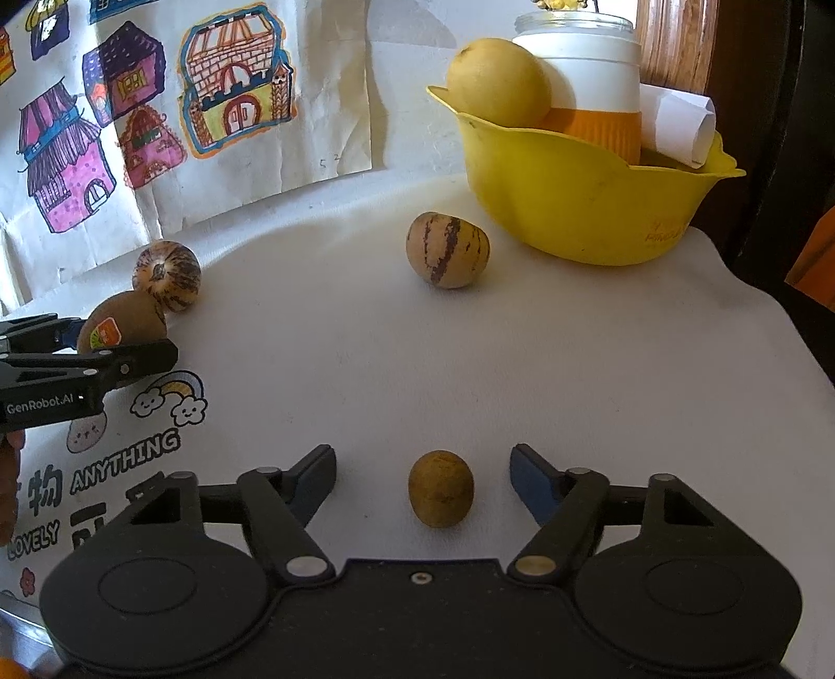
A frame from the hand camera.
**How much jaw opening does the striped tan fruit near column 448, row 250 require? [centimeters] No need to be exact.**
5

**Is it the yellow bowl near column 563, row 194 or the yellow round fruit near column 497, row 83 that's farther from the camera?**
yellow bowl

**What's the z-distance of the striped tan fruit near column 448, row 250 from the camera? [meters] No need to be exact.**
0.21

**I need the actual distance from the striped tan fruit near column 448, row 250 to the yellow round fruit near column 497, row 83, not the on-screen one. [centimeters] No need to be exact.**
9

